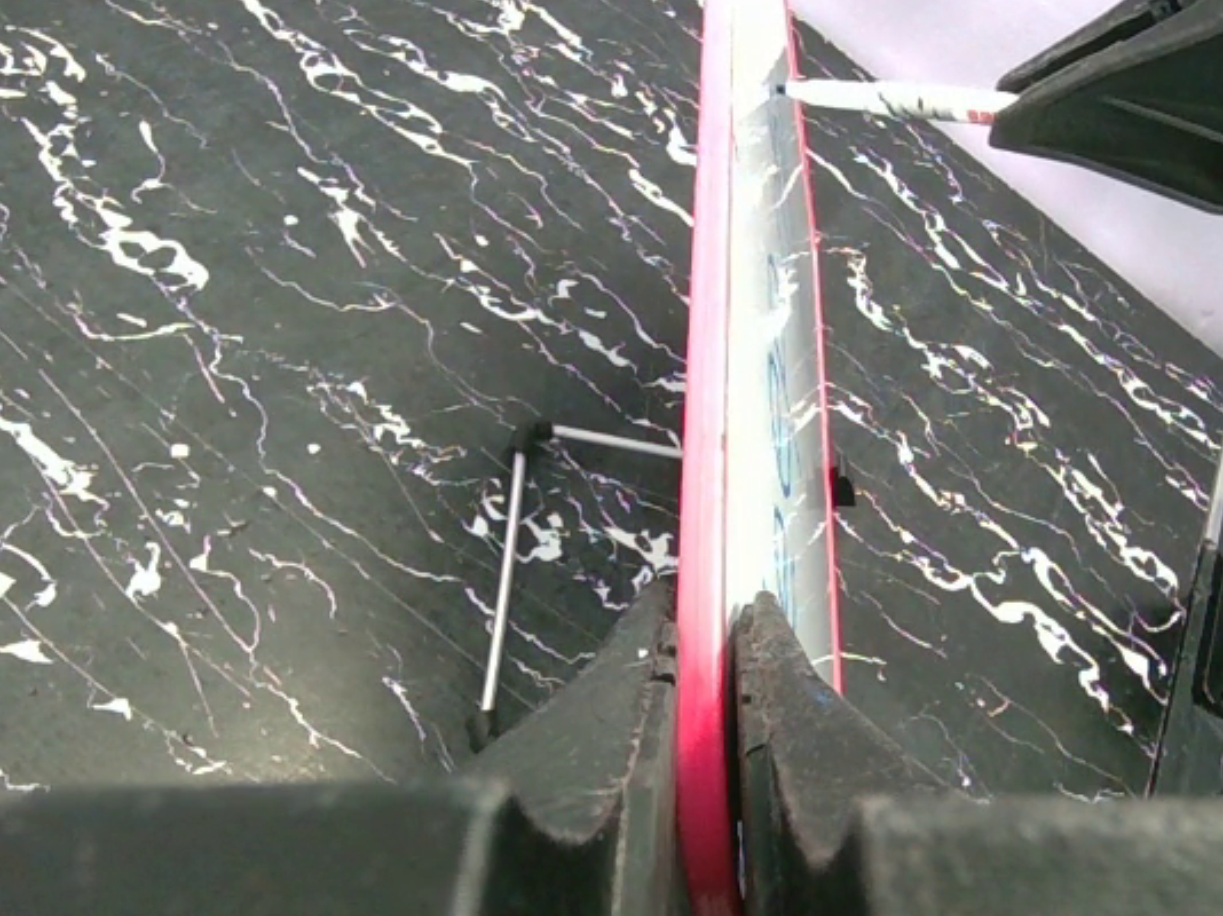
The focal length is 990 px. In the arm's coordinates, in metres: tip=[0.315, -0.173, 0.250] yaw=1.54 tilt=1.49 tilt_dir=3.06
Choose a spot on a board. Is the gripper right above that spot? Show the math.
Board: at (759, 537)
Where the gripper would land: (708, 608)
Gap right in the picture ≈ 0.001 m
Gap up in the picture ≈ 0.004 m
Picture right, in the arm's axes = (cos(yaw), sin(yaw)) = (cos(1.54), sin(1.54)) = (0.031, 1.000)
Picture up, in the arm's axes = (-sin(yaw), cos(yaw)) = (-1.000, 0.031)
Move = gap right × picture right + gap up × picture up = 0.001 × (0.031, 1.000) + 0.004 × (-1.000, 0.031) = (-0.004, 0.001) m
Target = tip + move = (0.315, -0.173) + (-0.004, 0.001) = (0.311, -0.172) m
Length of the move = √((-0.004)² + 0.001²) = 0.004 m
Lined up (within 0.02 m)? 0.004 < 0.02, so yes
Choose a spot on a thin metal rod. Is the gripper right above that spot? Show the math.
Thin metal rod: at (488, 699)
Where the gripper would land: (708, 608)
Gap right in the picture ≈ 0.020 m (measured in the arm's xy plane; from this camera angle, the point appears left of the landing spot)
Gap up in the picture ≈ 0.077 m (measured in the arm's xy plane; from this camera angle, the point appears below the landing spot)
Picture right, in the arm's axes = (cos(yaw), sin(yaw)) = (cos(1.54), sin(1.54)) = (0.031, 1.000)
Picture up, in the arm's axes = (-sin(yaw), cos(yaw)) = (-1.000, 0.031)
Move = gap right × picture right + gap up × picture up = 0.020 × (0.031, 1.000) + 0.077 × (-1.000, 0.031) = (-0.076, 0.022) m
Target = tip + move = (0.315, -0.173) + (-0.076, 0.022) = (0.239, -0.151) m
Length of the move = √((-0.076)² + 0.022²) = 0.079 m
Lined up (within 0.02 m)? 0.079 ≥ 0.02, so no
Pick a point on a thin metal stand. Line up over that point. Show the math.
Thin metal stand: at (543, 433)
Where the gripper would land: (708, 608)
Gap right in the picture ≈ 0.029 m (measured in the arm's xy plane; from this camera angle, the point appears left of the landing spot)
Gap up in the picture ≈ 0.207 m
Picture right, in the arm's axes = (cos(yaw), sin(yaw)) = (cos(1.54), sin(1.54)) = (0.031, 1.000)
Picture up, in the arm's axes = (-sin(yaw), cos(yaw)) = (-1.000, 0.031)
Move = gap right × picture right + gap up × picture up = 0.029 × (0.031, 1.000) + 0.207 × (-1.000, 0.031) = (-0.206, 0.035) m
Target = tip + move = (0.315, -0.173) + (-0.206, 0.035) = (0.109, -0.138) m
Length of the move = √((-0.206)² + 0.035²) = 0.209 m
Lined up already (within 0.02 m)? 0.209 ≥ 0.02, so no
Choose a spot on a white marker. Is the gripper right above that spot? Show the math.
White marker: at (921, 101)
Where the gripper would land: (708, 608)
Gap right in the picture ≈ 0.087 m
Gap up in the picture ≈ 0.215 m
Picture right, in the arm's axes = (cos(yaw), sin(yaw)) = (cos(1.54), sin(1.54)) = (0.031, 1.000)
Picture up, in the arm's axes = (-sin(yaw), cos(yaw)) = (-1.000, 0.031)
Move = gap right × picture right + gap up × picture up = 0.087 × (0.031, 1.000) + 0.215 × (-1.000, 0.031) = (-0.212, 0.094) m
Target = tip + move = (0.315, -0.173) + (-0.212, 0.094) = (0.103, -0.079) m
Length of the move = √((-0.212)² + 0.094²) = 0.232 m
Lined up (within 0.02 m)? 0.232 ≥ 0.02, so no
